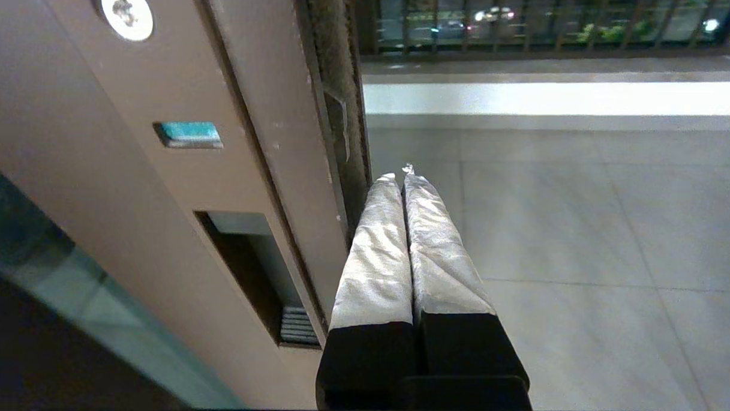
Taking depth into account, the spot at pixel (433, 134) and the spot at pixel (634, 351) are 1.20 metres apart.
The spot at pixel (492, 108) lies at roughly 1.79 metres from the camera.
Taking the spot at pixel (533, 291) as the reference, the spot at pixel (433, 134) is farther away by 0.59 metres.
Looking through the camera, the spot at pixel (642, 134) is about 1.80 metres away.
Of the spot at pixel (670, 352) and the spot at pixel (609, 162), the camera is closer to the spot at pixel (670, 352).
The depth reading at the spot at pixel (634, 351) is 1.17 metres.
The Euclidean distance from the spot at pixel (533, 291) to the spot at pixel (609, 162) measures 0.79 metres.
